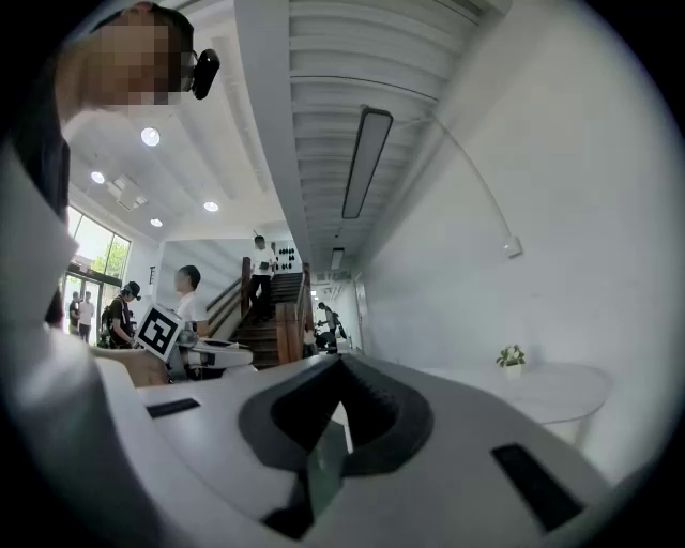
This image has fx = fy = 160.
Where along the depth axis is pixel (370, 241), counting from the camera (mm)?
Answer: around 3198mm
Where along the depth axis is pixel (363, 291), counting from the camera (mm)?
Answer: around 4028mm
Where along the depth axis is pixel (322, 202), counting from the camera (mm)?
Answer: around 2178mm
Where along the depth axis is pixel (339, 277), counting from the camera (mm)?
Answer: around 5342mm
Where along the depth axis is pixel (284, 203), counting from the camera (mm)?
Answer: around 1754mm
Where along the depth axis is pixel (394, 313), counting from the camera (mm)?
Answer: around 2299mm
